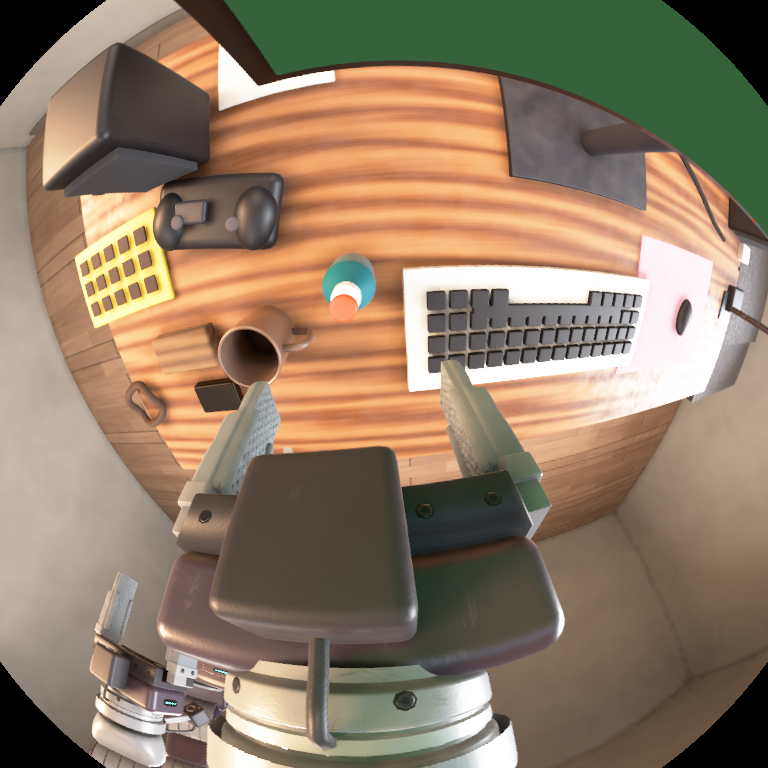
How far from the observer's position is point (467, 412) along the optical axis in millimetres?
112

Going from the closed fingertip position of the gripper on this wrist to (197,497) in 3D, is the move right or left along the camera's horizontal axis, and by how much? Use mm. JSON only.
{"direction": "left", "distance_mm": 41}

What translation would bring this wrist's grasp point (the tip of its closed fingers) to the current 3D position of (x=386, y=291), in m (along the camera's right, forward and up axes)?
(0.020, 0.243, 0.139)

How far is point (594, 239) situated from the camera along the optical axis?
0.36 metres

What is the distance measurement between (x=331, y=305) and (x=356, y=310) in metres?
0.02

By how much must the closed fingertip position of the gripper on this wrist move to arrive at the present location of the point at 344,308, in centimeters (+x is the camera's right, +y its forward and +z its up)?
(-1.6, 6.9, 6.6)

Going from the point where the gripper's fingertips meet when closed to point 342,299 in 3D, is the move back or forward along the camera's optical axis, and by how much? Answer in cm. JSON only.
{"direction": "forward", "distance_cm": 6.5}

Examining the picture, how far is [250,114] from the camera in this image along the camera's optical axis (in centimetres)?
23.7

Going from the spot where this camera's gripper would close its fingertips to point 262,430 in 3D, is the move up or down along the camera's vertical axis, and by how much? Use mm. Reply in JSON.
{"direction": "down", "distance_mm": 19}

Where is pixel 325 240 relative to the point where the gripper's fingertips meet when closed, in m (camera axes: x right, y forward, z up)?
(-0.065, 0.197, 0.202)

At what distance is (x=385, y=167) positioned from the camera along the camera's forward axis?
1.000 feet

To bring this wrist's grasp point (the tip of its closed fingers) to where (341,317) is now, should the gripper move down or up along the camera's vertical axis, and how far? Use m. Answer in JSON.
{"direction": "up", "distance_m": 0.059}

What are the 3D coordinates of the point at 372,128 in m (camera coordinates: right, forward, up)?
(-0.015, 0.272, 0.339)

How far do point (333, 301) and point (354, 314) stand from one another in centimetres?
2.1

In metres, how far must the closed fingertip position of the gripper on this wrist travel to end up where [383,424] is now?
0.38

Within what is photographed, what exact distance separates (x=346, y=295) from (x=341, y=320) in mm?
22

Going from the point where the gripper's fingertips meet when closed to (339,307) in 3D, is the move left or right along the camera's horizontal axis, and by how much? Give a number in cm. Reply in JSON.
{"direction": "left", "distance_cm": 2.1}

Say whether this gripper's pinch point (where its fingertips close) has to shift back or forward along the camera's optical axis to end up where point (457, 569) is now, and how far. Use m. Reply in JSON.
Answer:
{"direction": "back", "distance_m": 0.108}

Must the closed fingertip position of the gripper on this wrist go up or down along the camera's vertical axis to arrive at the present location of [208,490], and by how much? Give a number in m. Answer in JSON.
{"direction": "down", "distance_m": 0.033}

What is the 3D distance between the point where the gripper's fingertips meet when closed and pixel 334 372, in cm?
31.6
